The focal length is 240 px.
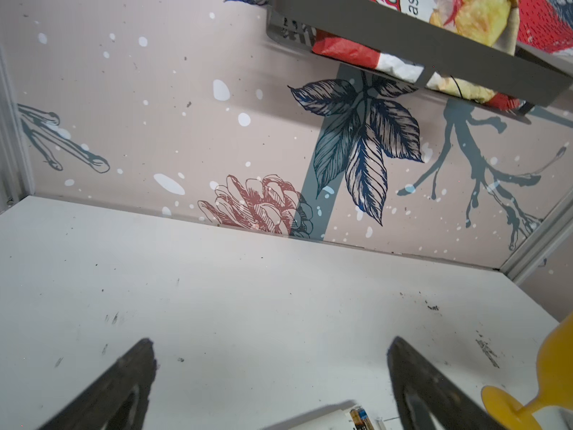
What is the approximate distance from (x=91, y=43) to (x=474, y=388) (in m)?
0.76

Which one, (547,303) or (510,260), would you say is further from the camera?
(510,260)

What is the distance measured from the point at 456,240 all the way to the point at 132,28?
2.732 ft

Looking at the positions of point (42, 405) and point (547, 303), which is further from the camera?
point (547, 303)

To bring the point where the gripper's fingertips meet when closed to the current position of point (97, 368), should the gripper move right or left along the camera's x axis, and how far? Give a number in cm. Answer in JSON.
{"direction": "left", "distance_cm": 19.3}

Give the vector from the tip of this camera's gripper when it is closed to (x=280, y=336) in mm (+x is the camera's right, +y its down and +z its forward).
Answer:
(-1, 110, 249)

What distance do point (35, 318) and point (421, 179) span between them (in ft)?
2.30

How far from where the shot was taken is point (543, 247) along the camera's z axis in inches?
26.71

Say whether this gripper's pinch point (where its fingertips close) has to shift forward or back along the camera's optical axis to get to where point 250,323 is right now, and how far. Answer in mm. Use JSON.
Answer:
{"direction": "forward", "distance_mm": 250}

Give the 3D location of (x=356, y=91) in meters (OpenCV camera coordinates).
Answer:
(0.131, -0.218, 0.462)

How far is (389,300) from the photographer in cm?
47.4

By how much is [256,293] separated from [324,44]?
33.3 cm

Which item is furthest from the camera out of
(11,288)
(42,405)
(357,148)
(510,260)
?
(510,260)

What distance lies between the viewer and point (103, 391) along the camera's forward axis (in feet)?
0.21

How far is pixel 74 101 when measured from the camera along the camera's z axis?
38.5cm

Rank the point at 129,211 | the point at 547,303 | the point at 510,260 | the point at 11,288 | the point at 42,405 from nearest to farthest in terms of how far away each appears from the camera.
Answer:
the point at 42,405 → the point at 11,288 → the point at 129,211 → the point at 547,303 → the point at 510,260

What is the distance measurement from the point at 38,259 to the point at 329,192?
51.7 cm

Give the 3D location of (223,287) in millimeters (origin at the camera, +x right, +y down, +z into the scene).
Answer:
(-101, 107, 379)

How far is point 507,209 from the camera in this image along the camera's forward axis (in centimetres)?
64.9

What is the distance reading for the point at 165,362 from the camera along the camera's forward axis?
0.27 m

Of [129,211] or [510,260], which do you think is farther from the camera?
[510,260]

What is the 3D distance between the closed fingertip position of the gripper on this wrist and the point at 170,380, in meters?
0.24

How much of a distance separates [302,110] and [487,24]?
0.873 feet

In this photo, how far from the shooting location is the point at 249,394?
0.896 ft

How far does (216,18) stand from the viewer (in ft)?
1.21

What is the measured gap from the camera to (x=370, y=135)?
0.51 meters

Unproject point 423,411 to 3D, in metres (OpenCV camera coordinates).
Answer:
(0.044, 0.059, 0.082)
